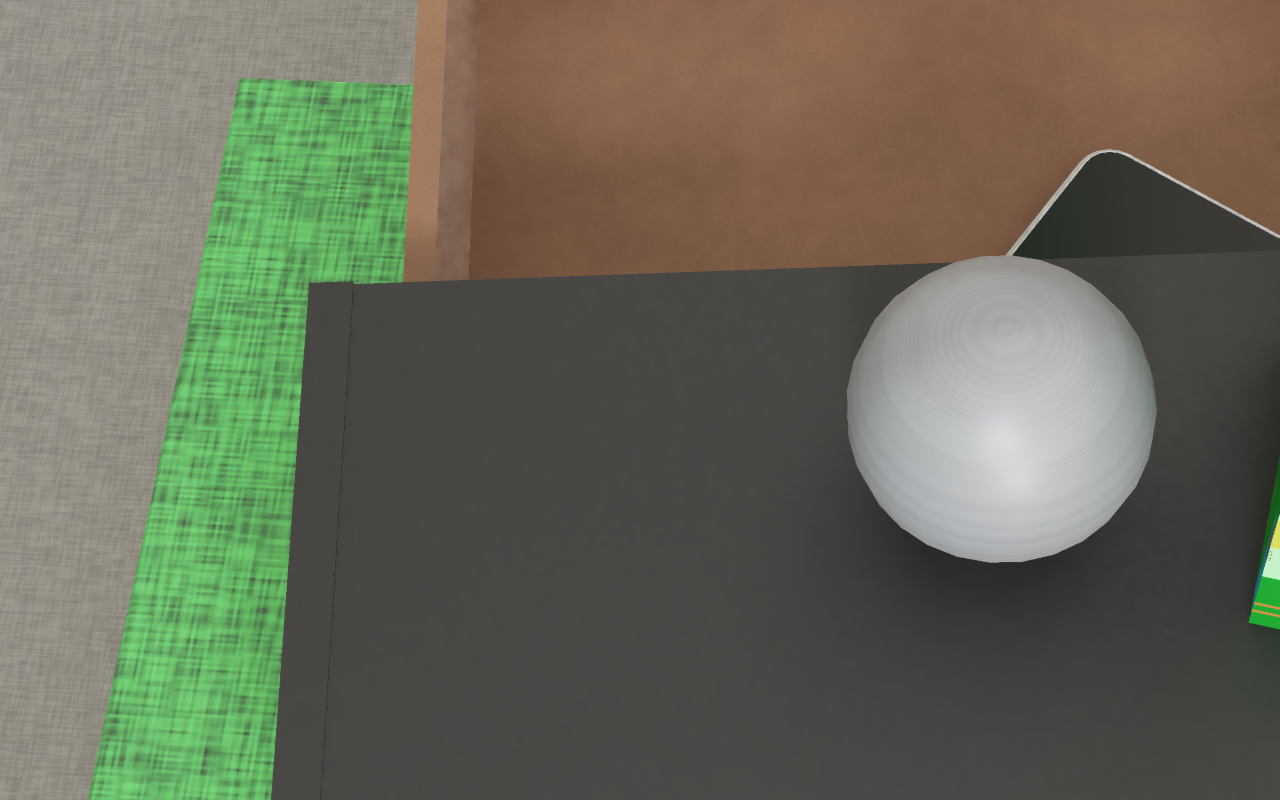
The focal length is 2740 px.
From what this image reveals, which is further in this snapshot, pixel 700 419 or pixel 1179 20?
pixel 1179 20

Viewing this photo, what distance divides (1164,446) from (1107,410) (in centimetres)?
6.3

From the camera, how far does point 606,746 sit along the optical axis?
59.8cm

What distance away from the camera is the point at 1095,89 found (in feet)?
2.56

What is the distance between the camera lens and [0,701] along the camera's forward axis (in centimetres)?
205.3

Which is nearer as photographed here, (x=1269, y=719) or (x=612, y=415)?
(x=1269, y=719)

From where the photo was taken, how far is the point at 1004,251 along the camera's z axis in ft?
2.48

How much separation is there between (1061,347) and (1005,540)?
0.04 metres

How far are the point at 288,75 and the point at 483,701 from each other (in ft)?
5.82

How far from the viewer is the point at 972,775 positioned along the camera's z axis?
0.59 meters

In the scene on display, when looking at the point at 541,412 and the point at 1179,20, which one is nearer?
the point at 541,412

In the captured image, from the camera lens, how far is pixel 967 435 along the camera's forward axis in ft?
1.85

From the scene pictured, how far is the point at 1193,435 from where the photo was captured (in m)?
0.63

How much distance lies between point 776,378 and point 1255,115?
208 millimetres

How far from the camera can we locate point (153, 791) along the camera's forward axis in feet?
3.28

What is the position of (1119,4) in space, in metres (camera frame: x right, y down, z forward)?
(0.139, -0.115, 0.796)

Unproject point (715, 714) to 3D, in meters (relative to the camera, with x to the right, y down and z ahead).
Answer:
(0.017, 0.069, 0.600)
